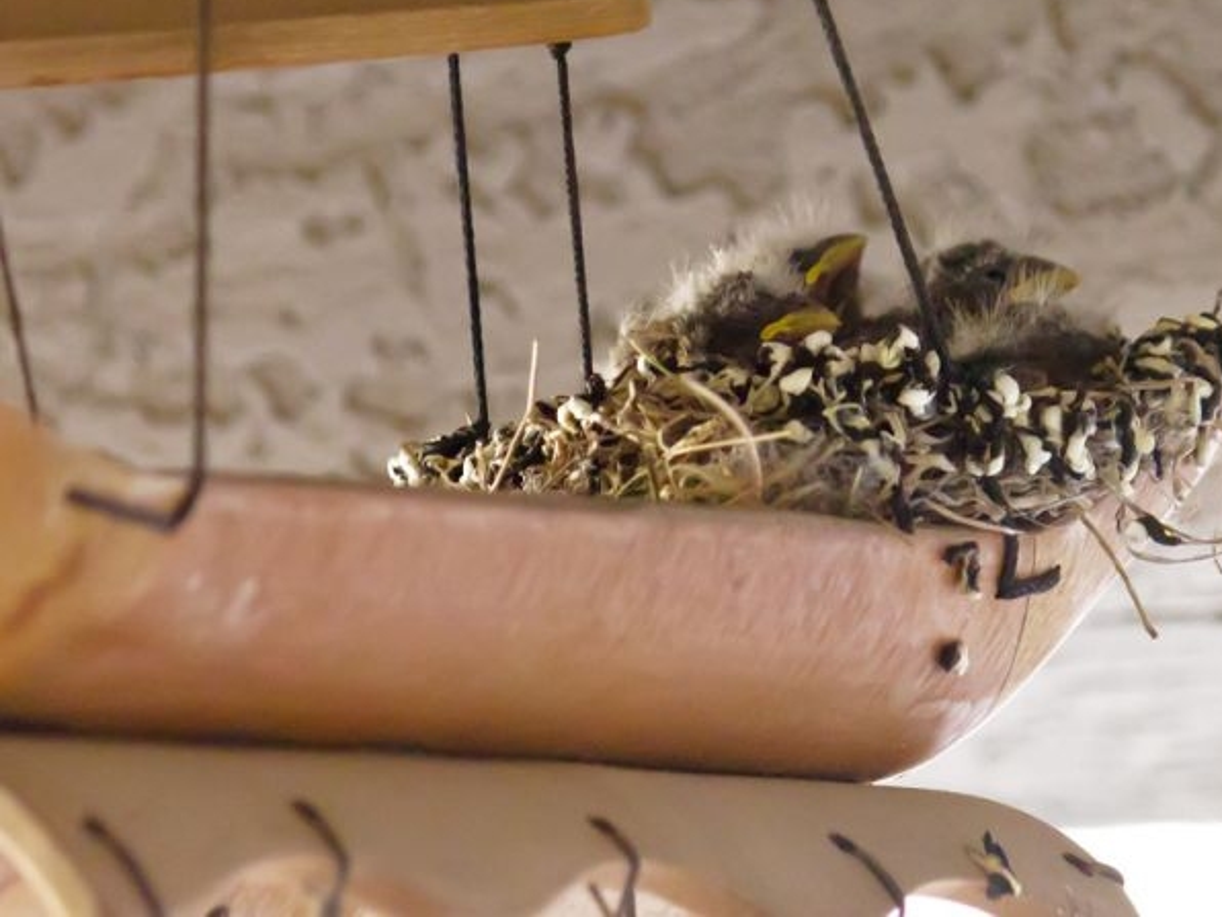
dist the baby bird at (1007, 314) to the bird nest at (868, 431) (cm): 5.7
